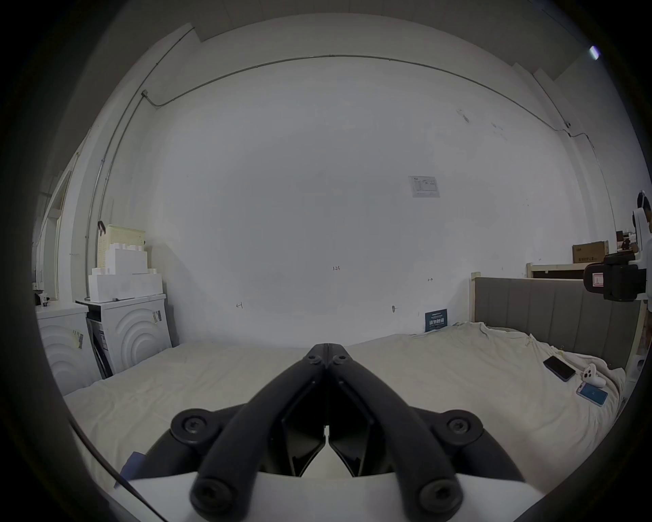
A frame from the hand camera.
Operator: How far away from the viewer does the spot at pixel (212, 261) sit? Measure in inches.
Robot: 46.1 inches.
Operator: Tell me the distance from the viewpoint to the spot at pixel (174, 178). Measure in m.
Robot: 1.210 meters.
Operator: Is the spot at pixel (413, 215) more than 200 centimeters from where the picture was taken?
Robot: No.
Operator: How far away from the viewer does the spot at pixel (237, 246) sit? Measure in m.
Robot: 1.170 meters.
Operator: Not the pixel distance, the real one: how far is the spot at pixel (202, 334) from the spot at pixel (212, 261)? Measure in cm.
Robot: 54.2 centimeters.
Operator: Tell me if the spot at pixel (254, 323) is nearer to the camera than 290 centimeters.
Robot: Yes.
